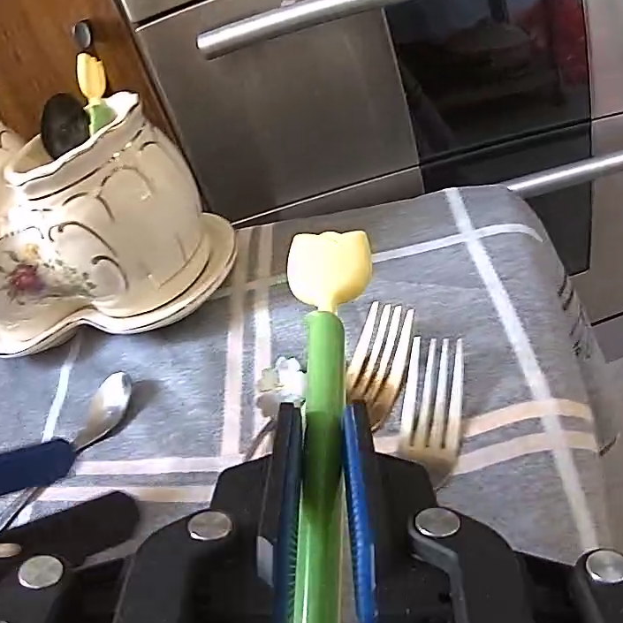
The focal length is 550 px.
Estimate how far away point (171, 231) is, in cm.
26.4
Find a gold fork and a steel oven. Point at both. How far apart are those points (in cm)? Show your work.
Gold fork: at (429, 441), depth ≈ 20.3 cm
Steel oven: at (488, 14), depth ≈ 41.7 cm
Difference across the image ≈ 31.8 cm
Depth difference = 41.7 - 20.3 = 21.4 cm
Distance = √(difference across the image² + depth difference²) = √(31.8² + 21.4²) = 38.3 cm
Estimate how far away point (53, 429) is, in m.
0.267
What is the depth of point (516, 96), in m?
0.472
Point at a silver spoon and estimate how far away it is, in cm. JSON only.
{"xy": [110, 401], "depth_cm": 26.9}
